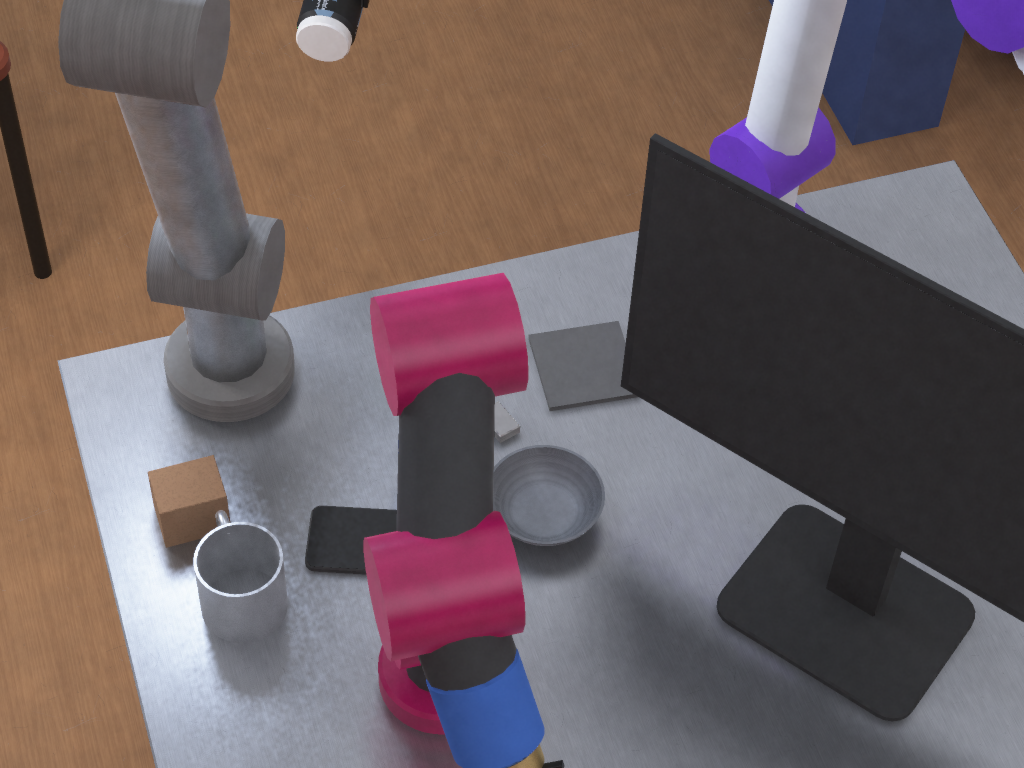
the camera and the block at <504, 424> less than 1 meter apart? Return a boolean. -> false
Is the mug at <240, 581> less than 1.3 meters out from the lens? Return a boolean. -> false
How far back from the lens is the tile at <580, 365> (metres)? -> The distance from the camera to the tile at <580, 365> is 2.25 meters.
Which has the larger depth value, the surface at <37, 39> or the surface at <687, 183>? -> In terms of distance to the camera, between the surface at <37, 39> and the surface at <687, 183> the larger belongs to the surface at <37, 39>.
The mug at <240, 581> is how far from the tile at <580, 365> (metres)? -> Measured in 3D, the distance from the tile at <580, 365> to the mug at <240, 581> is 0.44 meters.
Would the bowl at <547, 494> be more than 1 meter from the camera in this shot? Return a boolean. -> true
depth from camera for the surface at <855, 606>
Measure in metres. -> The surface at <855, 606> has a depth from the camera of 2.07 meters.
